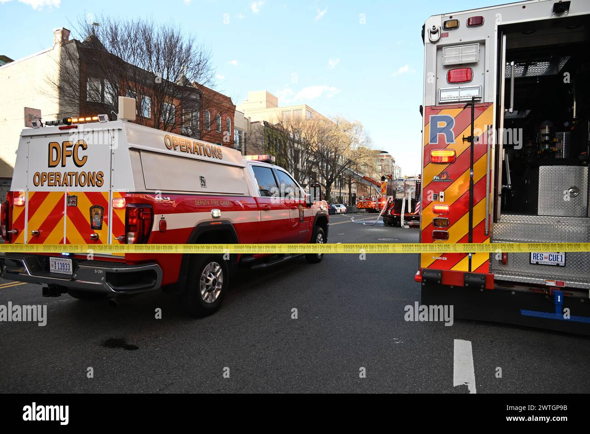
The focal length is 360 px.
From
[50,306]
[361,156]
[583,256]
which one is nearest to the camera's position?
[583,256]

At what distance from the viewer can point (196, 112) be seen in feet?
59.1

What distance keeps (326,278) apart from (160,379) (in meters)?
4.23

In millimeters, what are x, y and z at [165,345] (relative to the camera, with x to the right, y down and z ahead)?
(-1316, 1314, 3709)

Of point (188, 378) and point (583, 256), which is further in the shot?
point (583, 256)

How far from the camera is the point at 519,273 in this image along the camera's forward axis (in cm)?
396

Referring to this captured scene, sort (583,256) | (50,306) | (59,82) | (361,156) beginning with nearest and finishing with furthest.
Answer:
(583,256) → (50,306) → (59,82) → (361,156)

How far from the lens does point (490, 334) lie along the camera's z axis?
13.3 feet

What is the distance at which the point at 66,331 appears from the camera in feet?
13.4

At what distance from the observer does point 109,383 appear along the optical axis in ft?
9.62

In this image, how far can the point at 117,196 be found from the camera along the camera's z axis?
3.71m

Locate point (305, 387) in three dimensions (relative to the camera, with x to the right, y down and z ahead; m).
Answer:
(0.08, 1.36, 2.88)

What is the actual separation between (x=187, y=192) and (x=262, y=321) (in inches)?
71.4

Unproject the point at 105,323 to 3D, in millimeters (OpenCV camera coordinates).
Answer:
(-2251, 1265, 4332)

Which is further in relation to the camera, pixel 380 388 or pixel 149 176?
pixel 149 176

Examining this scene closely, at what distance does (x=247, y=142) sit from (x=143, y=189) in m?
31.9

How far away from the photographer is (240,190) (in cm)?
548

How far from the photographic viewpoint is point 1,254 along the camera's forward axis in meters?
4.27

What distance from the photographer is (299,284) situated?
6438mm

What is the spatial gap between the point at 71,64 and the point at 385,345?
60.6ft

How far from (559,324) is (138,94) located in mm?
16932

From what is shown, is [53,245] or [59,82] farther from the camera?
[59,82]

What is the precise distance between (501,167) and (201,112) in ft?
55.4
